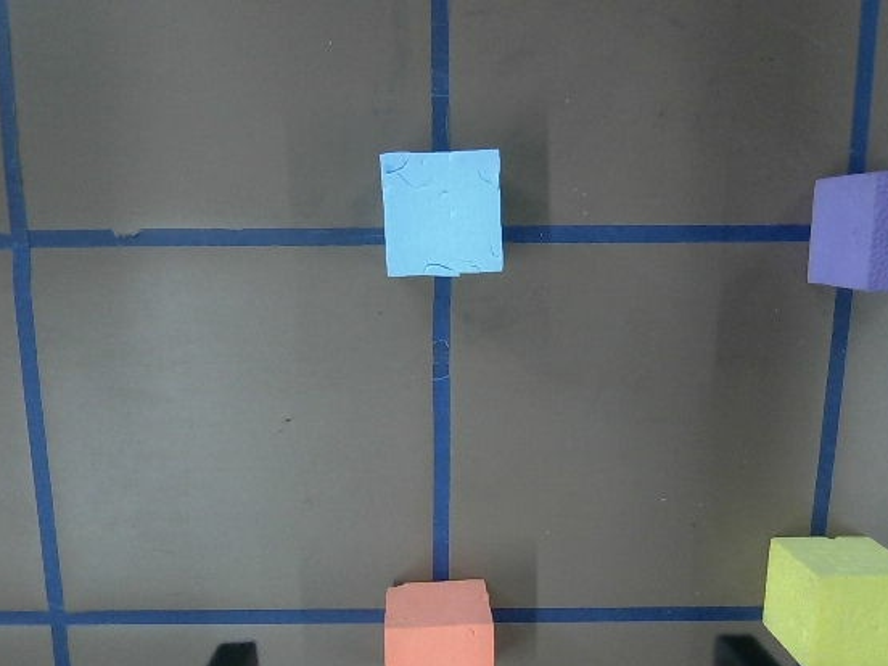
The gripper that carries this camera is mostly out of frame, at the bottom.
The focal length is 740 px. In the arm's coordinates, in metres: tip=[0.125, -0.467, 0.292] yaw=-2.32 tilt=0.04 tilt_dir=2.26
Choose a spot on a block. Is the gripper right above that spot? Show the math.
Block: pixel (843, 607)
Where the gripper would land: (450, 416)
Gap right in the picture ≈ 0.219 m
Gap up in the picture ≈ -0.103 m
Picture right, in the arm's axes = (cos(yaw), sin(yaw)) = (cos(-2.32), sin(-2.32)) = (-0.681, -0.732)
Picture up, in the arm's axes = (-sin(yaw), cos(yaw)) = (0.732, -0.681)
Move = gap right · picture right + gap up · picture up = 0.219 · (-0.681, -0.732) + (-0.103) · (0.732, -0.681) = (-0.225, -0.090) m
Target = tip + move = (0.125, -0.467) + (-0.225, -0.090) = (-0.100, -0.557) m
Length of the move = √((-0.225)² + (-0.090)²) = 0.242 m
Lined up (within 0.02 m)? 0.242 ≥ 0.02, so no
